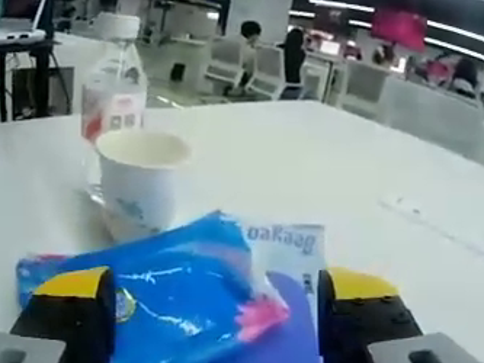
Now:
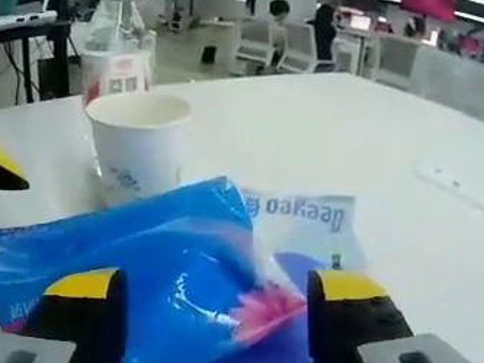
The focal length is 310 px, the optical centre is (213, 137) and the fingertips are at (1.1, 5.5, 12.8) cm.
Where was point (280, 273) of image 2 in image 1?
[270, 287]
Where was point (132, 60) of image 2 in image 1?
[132, 99]
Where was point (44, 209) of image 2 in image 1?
[45, 231]
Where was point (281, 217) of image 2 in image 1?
[261, 242]
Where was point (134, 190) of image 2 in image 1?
[138, 219]
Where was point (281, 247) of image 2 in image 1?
[267, 267]
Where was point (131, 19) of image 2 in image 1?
[132, 60]
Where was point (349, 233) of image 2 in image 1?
[319, 255]
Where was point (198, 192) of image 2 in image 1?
[203, 225]
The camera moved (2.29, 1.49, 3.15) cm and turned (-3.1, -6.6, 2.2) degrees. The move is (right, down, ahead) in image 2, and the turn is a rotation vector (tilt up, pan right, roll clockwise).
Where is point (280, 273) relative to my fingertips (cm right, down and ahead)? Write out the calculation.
Same point in image 1: (270, 287)
Lens distortion: too large to triangulate
Estimated depth ≈ 12.6 cm
Right of the camera ≈ 3.0 cm
Down from the camera ≈ 6.0 cm
From the fingertips = (right, down, depth) - fingertips = (3.0, 6.0, 12.6) - (1.1, 5.5, 12.8) = (1.9, 0.5, -0.2) cm
Would the fingertips close on that exact spot? yes
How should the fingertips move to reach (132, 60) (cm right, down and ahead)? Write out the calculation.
Same point in image 1: (132, 99)
Lens distortion: small
With the camera's turn undone = (132, 99) rotated by (3.1, 6.6, -2.2) degrees = (167, 85)
Shift in x = 167 - 132 = 35 px
Pixels from centre = 167 - 213 = -46 px
Depth = (focal length * move right - pixels from centre * move ahead) / shift = (310 * 2.29 - (-46) * 3.15) / 35 = (709.9 - (-144.9)) / 35 = 854.8 / 35 = 24.4 cm
Right of the camera ≈ -6.6 cm
Down from the camera ≈ -6.4 cm
From the fingertips = (right, down, depth) - fingertips = (-6.6, -6.4, 24.4) - (1.1, 5.5, 12.8) = (-7.7, -11.9, 11.6) cm
Would the fingertips close on that exact spot? no
